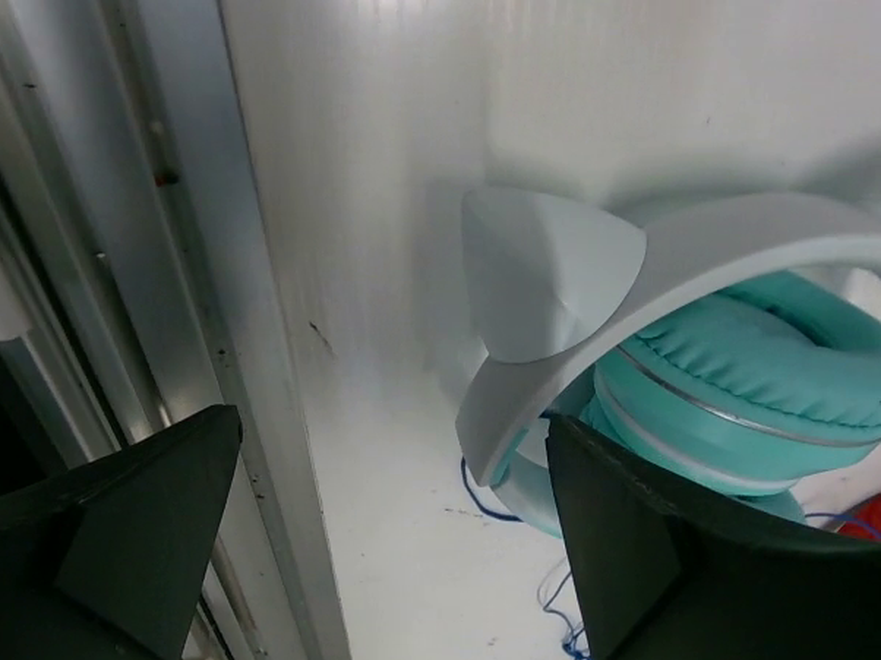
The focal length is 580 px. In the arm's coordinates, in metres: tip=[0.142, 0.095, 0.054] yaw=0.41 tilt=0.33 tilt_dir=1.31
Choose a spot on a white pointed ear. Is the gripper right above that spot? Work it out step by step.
White pointed ear: pixel (553, 262)
Going straight down, the gripper lands at: (362, 317)
Gap right in the picture ~ 0.042 m
Gap up in the picture ~ 0.037 m
Picture right, in the arm's axes = (cos(yaw), sin(yaw)) = (cos(0.41), sin(0.41)) = (0.917, 0.399)
Picture up, in the arm's axes = (-sin(yaw), cos(yaw)) = (-0.399, 0.917)
Move = gap right * picture right + gap up * picture up = 0.042 * (0.917, 0.399) + 0.037 * (-0.399, 0.917) = (0.024, 0.051) m
Target = tip + move = (0.142, 0.095) + (0.024, 0.051) = (0.166, 0.146) m
Distance to move = sqrt(0.024**2 + 0.051**2) = 0.056 m
Lined up (within 0.02 m)? 0.056 >= 0.02, so no
